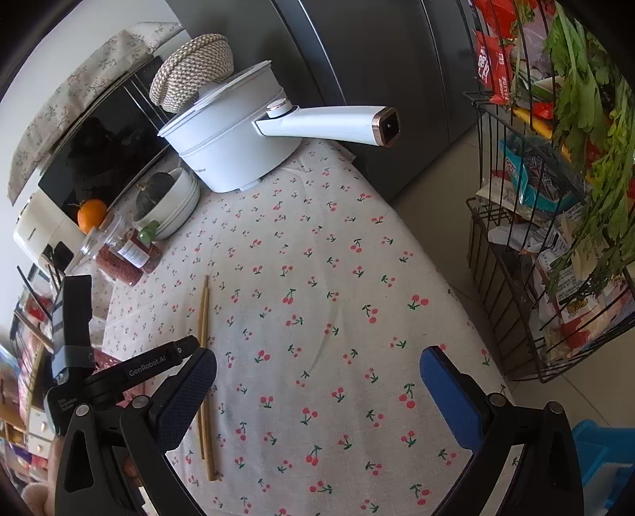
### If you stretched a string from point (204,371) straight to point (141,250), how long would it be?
Somewhere around 39.2 cm.

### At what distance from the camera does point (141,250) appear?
Around 35.9 cm.

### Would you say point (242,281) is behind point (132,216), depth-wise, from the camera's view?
no

